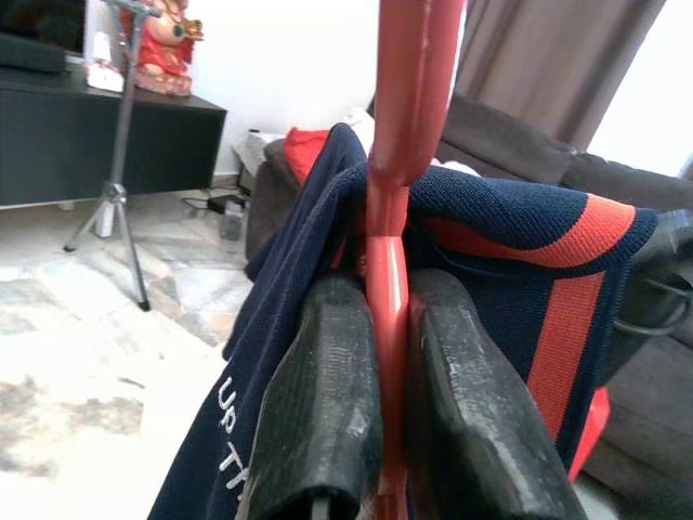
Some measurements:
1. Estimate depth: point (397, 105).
6.7 centimeters
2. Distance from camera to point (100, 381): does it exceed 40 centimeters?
Yes
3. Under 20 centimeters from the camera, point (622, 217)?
Yes
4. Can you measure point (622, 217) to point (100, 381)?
112.8 centimeters
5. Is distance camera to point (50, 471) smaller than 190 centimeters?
Yes
